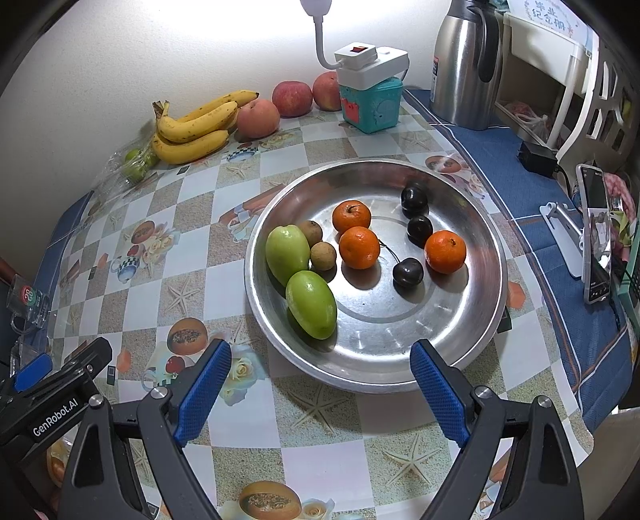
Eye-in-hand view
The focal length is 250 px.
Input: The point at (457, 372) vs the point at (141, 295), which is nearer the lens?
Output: The point at (457, 372).
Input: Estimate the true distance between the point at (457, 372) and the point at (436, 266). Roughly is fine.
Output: About 137 mm.
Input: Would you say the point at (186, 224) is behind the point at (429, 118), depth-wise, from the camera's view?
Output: No.
